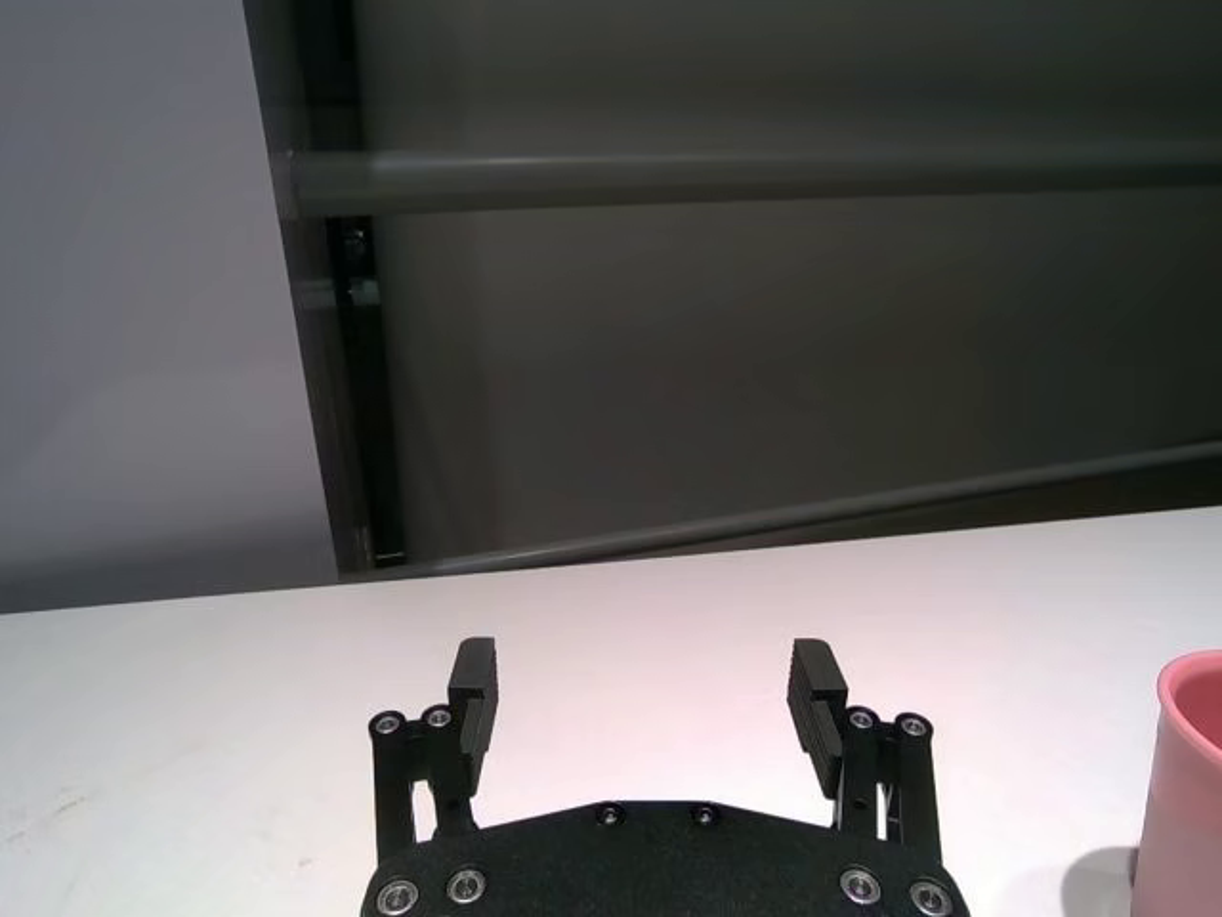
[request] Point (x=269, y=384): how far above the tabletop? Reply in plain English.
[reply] It's 11.0 cm up.
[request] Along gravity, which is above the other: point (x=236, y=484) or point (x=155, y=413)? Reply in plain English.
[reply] It's point (x=155, y=413).
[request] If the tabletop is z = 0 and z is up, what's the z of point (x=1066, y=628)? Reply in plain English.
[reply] It's 0.0 cm up.
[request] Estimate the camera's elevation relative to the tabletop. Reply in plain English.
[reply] It's 21.2 cm up.
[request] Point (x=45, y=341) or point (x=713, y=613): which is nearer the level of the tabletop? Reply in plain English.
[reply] Point (x=713, y=613) is lower.
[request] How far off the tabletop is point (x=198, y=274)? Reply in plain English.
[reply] Its height is 17.6 cm.
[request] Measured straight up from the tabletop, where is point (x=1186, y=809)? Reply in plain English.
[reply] Its height is 5.9 cm.
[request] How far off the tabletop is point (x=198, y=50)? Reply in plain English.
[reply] It's 29.0 cm up.
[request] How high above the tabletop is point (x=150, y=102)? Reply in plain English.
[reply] Its height is 26.5 cm.
